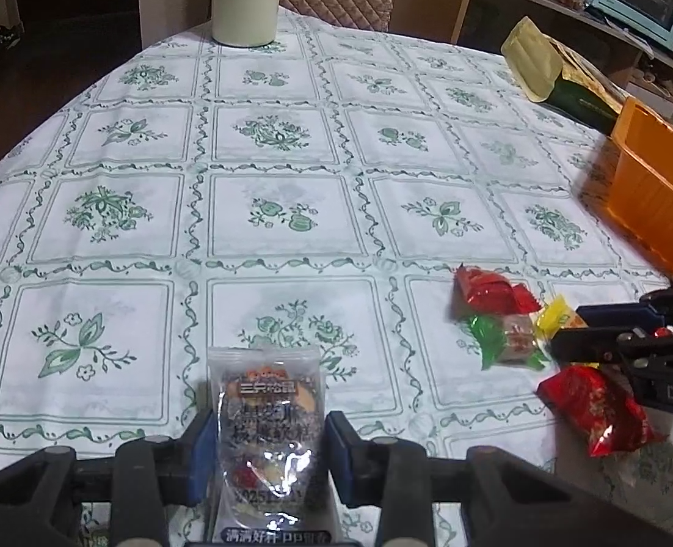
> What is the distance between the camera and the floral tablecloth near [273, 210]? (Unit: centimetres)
Estimated at 26.1 cm.
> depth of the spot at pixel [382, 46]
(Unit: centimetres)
Around 47.6 cm.
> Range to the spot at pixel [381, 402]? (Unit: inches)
About 7.7 in.
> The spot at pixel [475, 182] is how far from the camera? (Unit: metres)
0.321 m from the camera.
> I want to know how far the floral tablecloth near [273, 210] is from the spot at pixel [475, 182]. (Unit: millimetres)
Approximately 154 mm.
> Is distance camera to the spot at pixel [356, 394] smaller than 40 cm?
yes
